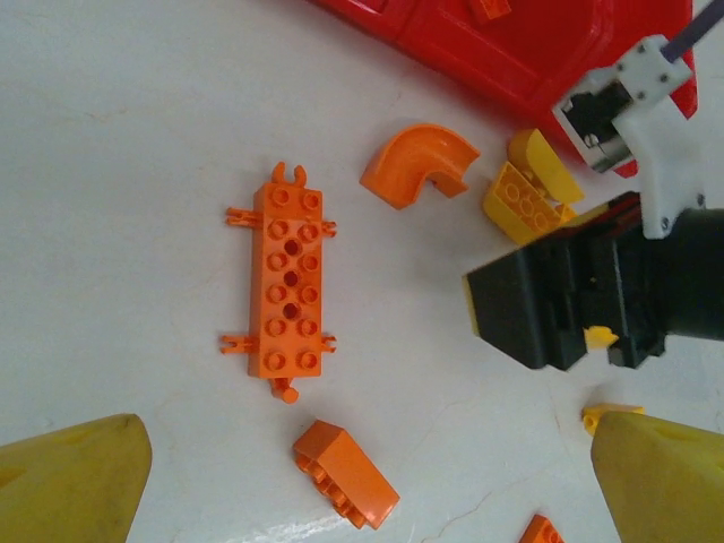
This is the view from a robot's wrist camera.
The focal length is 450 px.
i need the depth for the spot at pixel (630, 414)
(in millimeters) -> Close to 86 millimeters.
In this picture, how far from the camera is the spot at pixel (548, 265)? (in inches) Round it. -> Estimated at 8 inches.
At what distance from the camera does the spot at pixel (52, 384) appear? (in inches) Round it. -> Around 7 inches.
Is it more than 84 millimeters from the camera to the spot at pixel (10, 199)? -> yep
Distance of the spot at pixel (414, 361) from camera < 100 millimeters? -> nope
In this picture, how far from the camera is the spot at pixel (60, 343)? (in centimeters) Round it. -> 18 centimeters from the camera.
